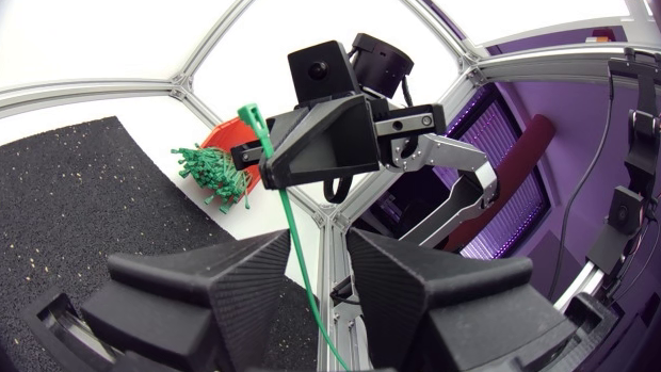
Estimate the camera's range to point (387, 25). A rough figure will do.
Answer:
0.6 metres
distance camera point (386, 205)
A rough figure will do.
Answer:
2.0 metres
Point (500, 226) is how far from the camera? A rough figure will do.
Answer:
2.9 metres
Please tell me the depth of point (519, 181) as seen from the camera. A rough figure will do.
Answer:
2.0 metres
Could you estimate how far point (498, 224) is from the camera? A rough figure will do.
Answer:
2.9 metres
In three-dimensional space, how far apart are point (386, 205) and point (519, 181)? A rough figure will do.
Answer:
1.5 metres
